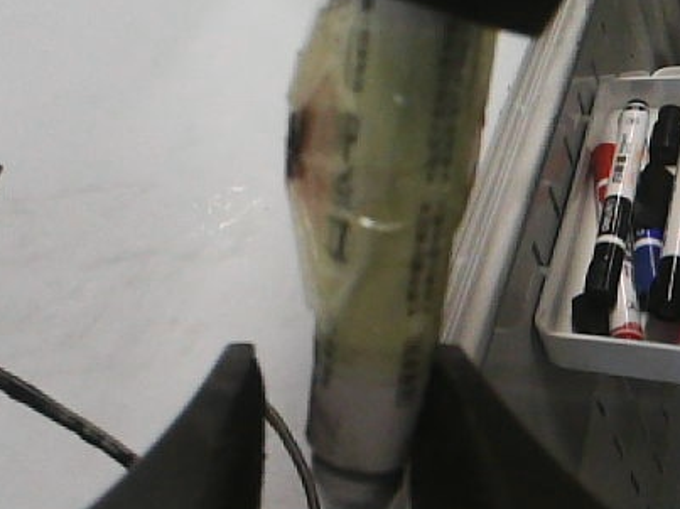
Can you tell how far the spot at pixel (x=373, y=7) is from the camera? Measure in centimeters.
8.8 cm
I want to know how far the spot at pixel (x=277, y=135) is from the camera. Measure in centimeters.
25.7 cm
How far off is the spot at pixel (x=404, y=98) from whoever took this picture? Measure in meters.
0.091 m
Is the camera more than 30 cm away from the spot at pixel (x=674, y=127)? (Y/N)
Y
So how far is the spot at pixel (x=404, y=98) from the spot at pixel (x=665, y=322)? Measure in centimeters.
34.7 cm
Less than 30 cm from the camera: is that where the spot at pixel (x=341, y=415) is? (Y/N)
Y
